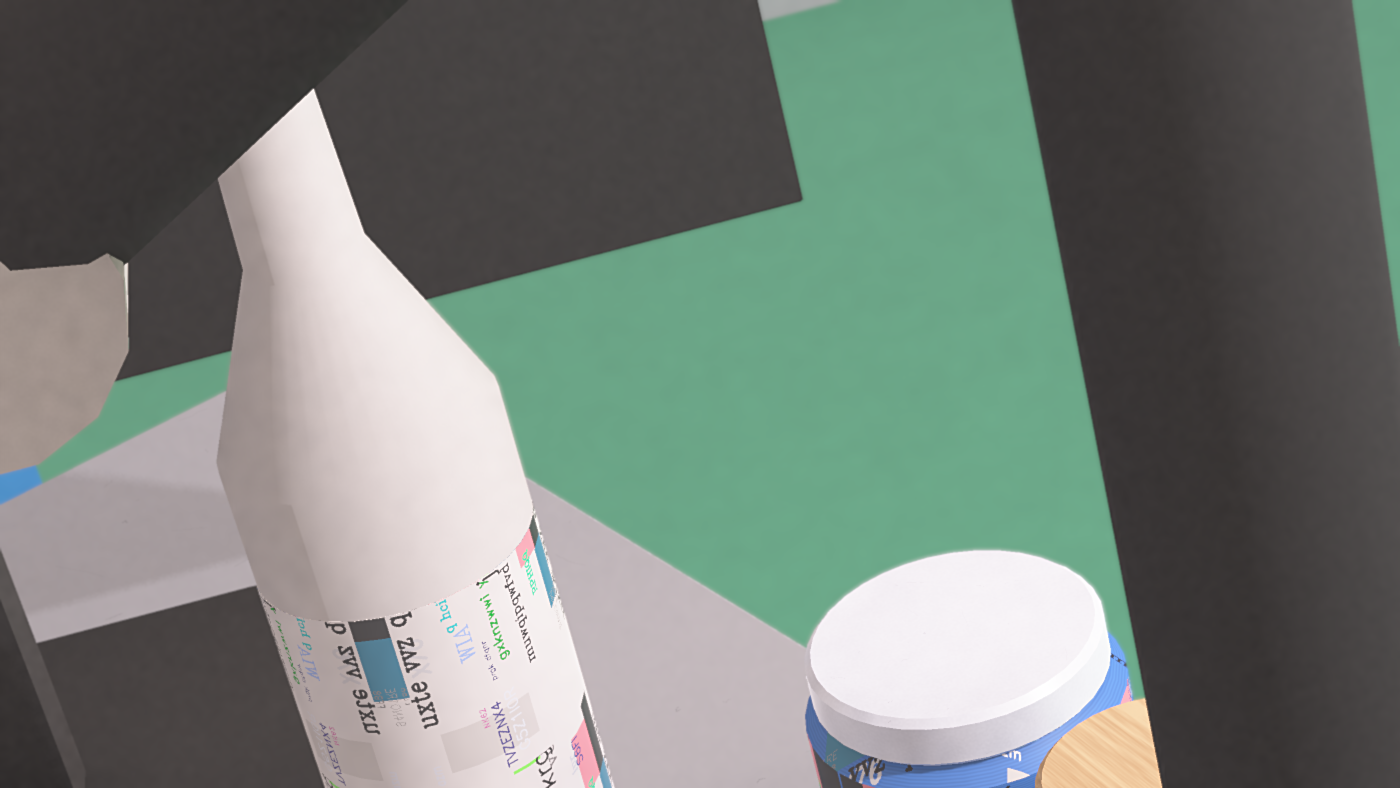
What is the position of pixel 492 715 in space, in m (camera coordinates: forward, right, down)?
(0.867, -0.054, 0.084)

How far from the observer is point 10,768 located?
3.416 ft

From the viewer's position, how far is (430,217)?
100.3cm

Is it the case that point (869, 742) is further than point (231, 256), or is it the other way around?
point (231, 256)

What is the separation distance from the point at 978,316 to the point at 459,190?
1.838m

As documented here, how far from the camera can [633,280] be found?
3.011 m

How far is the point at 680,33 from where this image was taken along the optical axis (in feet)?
3.236

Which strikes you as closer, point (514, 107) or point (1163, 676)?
point (1163, 676)

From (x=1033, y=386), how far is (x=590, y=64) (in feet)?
5.686

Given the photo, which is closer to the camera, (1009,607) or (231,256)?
(1009,607)

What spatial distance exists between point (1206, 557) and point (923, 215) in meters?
2.468

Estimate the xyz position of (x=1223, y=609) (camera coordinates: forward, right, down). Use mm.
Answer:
(543, 86, 35)

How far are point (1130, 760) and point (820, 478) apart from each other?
185.7 cm

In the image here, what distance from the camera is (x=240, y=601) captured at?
1.146 m

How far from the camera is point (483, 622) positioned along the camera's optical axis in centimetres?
85.6

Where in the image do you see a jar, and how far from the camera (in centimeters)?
(957, 673), 85.4 centimeters

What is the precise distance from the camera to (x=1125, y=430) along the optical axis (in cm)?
53.6

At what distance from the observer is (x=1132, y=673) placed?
2.319m
